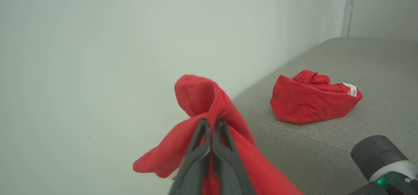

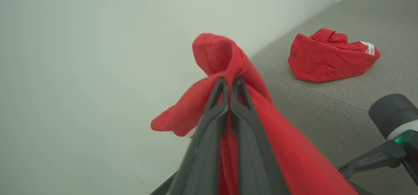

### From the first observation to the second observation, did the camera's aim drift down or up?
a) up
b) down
b) down

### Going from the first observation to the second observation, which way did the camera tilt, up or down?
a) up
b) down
b) down

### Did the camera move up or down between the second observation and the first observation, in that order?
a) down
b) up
b) up

